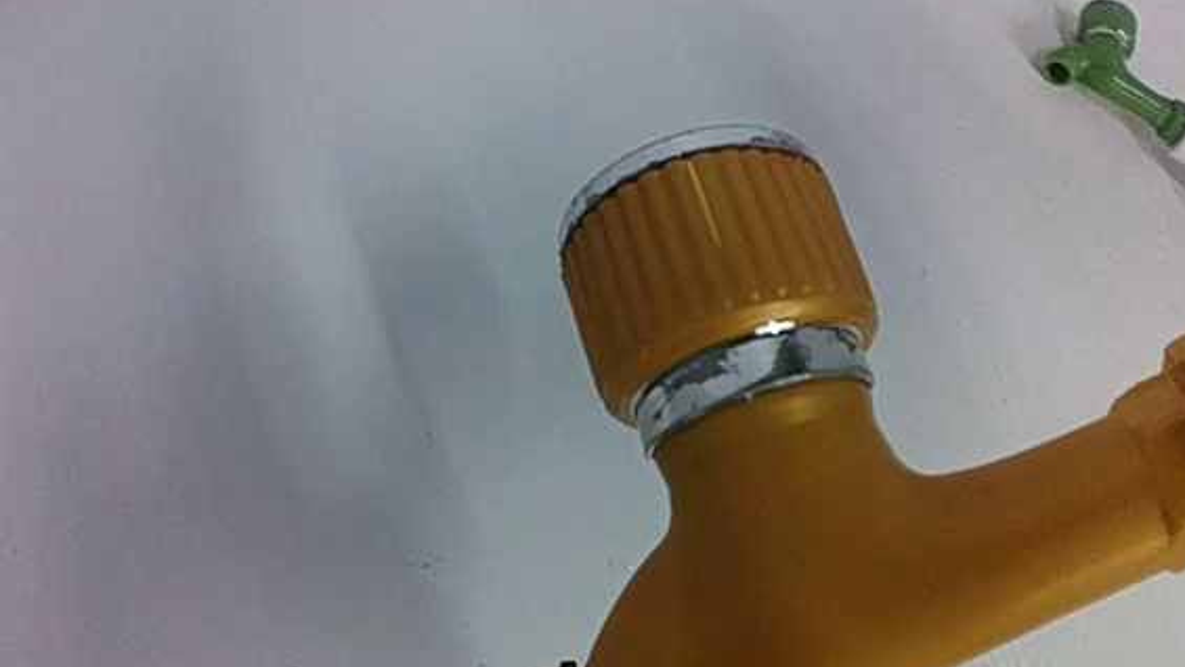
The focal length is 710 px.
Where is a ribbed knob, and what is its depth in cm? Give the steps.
Location: (709, 238)
Opposite edges: (573, 306), (839, 216)
Apparent span = √((839 - 573)² + (306 - 216)²) = 281 px
Physical span ≈ 3.4 cm
Distance from the camera = focal length · physical span / apparent span = 710 · 3.4 / 281 = 8.6 cm
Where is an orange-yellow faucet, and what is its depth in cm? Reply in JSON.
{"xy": [819, 569], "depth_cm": 7.1}
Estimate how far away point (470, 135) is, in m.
0.257
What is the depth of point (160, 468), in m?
0.196
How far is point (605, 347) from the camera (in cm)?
8.2
